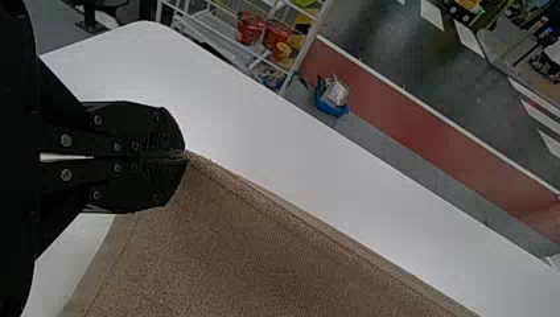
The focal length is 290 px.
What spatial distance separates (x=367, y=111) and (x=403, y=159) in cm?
47.1

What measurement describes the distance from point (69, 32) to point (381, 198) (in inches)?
72.91

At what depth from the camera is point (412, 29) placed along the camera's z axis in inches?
176.56

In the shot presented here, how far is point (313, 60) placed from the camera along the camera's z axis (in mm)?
2410

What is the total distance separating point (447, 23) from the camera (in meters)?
5.93

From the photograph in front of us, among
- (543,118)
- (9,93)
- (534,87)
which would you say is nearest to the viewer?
(9,93)

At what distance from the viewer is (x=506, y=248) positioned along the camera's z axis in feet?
1.44

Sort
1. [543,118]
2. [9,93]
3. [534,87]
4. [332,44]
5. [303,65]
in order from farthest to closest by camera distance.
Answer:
[534,87]
[543,118]
[332,44]
[303,65]
[9,93]

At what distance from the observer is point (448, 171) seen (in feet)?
7.12

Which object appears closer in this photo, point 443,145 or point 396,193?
point 396,193

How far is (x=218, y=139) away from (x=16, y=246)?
0.26 metres

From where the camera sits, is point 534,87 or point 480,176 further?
point 534,87

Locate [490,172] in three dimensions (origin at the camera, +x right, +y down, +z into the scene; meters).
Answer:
(1.826, 0.131, 2.457)

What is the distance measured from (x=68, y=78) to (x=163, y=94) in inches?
3.83

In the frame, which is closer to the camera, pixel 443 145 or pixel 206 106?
pixel 206 106

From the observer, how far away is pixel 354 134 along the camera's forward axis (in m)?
1.96

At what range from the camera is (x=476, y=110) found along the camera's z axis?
3350 millimetres

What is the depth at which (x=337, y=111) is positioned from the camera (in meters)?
1.95

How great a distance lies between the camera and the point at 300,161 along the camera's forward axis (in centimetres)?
37.5

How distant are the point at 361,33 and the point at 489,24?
518.2cm

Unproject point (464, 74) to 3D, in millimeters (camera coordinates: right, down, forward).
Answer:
(2643, -1188, 4070)

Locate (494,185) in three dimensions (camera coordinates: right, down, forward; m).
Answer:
(1.769, 0.234, 2.336)

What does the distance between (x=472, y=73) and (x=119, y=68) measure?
5.17 metres
